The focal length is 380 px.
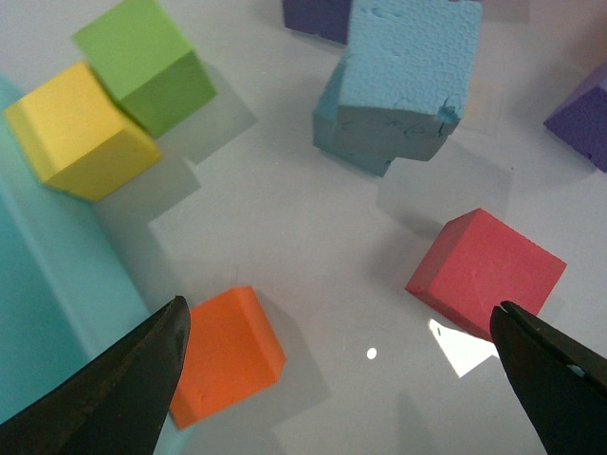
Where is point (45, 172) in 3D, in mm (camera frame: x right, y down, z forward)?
(-162, -38, 235)

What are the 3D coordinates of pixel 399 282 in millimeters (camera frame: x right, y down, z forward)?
(71, 36, 278)

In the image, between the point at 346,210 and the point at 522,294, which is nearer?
the point at 522,294

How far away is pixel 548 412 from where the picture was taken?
8.2cm

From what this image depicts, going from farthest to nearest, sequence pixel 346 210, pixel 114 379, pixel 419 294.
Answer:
pixel 346 210 > pixel 419 294 > pixel 114 379

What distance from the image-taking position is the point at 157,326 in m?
0.085

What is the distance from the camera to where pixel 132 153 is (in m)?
0.268

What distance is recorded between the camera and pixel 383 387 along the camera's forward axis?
266mm

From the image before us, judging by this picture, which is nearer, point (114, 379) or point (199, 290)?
point (114, 379)

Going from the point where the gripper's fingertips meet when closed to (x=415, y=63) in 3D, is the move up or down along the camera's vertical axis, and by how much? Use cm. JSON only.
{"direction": "up", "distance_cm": 10.1}

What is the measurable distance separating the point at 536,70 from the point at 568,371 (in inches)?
12.20

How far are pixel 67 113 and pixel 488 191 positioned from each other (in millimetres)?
300

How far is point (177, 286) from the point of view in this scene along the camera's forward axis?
0.284 metres

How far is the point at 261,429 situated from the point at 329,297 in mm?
105

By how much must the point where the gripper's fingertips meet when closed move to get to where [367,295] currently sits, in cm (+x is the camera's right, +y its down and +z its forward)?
(3.8, 2.4, 17.6)

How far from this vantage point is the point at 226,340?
0.697ft

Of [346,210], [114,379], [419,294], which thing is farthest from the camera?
[346,210]

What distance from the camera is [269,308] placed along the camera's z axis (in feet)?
0.914

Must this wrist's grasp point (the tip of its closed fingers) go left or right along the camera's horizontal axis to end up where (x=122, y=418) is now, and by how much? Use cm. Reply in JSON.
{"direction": "left", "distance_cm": 4.3}

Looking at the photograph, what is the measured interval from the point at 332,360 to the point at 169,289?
132 mm

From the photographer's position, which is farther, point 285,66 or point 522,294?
point 285,66

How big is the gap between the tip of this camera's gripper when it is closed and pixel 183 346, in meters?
0.041

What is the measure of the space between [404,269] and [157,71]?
21.7 cm

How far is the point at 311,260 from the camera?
283 millimetres

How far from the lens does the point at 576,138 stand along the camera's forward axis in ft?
0.899

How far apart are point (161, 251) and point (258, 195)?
86 mm

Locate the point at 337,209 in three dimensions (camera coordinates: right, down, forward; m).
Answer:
(0.026, -0.018, 0.289)
